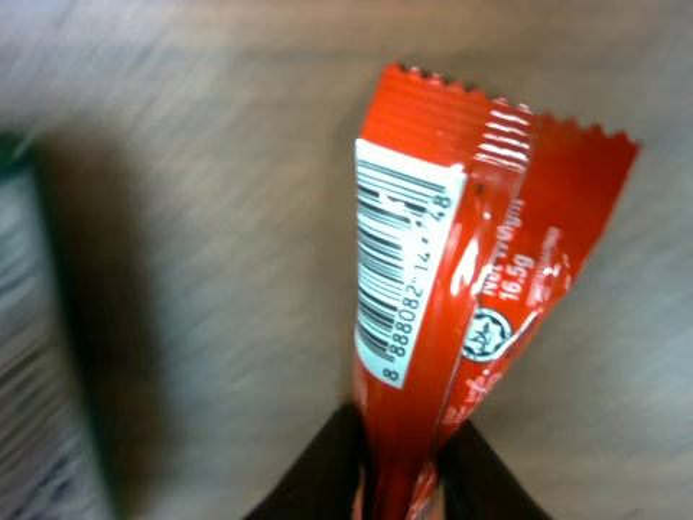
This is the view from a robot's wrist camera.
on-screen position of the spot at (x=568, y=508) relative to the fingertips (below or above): below
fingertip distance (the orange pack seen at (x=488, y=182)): 2.2 inches
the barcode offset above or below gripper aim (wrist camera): 2.1 inches up
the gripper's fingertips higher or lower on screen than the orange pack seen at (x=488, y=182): lower
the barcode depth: 2.5 inches
